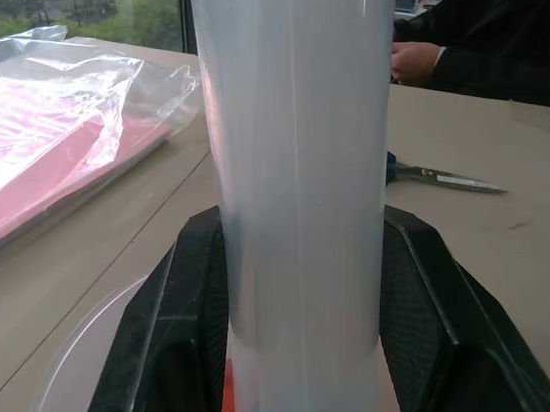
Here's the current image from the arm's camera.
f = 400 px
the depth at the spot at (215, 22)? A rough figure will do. Roughly 7 cm
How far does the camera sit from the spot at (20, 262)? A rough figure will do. Roughly 25 cm
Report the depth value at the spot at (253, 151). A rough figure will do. Roughly 7 cm
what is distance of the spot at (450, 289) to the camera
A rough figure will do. Roughly 6 cm
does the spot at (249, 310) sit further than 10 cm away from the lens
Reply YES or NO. NO
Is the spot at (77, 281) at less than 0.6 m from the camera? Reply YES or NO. YES
